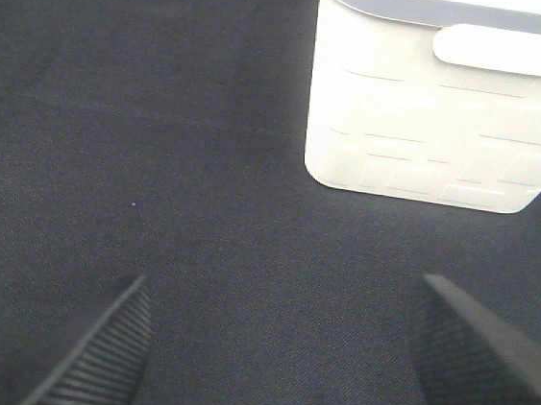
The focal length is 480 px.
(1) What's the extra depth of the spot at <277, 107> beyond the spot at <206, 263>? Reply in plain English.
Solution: Compared with the spot at <206, 263>, the spot at <277, 107> is farther from the lens by 119mm.
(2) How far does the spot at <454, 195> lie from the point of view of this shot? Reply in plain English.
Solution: In camera coordinates, the spot at <454, 195> has a depth of 423mm.
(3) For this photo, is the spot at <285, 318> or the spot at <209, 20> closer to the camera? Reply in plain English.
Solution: Measured from the camera, the closer of the spot at <285, 318> and the spot at <209, 20> is the spot at <285, 318>.
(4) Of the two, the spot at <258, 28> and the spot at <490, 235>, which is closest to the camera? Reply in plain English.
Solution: Of the spot at <258, 28> and the spot at <490, 235>, the lower depth value goes to the spot at <490, 235>.
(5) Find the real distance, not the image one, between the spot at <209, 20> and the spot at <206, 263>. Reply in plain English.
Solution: The segment joining the spot at <209, 20> and the spot at <206, 263> has a length of 348mm.
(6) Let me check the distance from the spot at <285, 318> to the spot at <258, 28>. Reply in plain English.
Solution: Taking depth into account, the spot at <285, 318> and the spot at <258, 28> are 386mm apart.
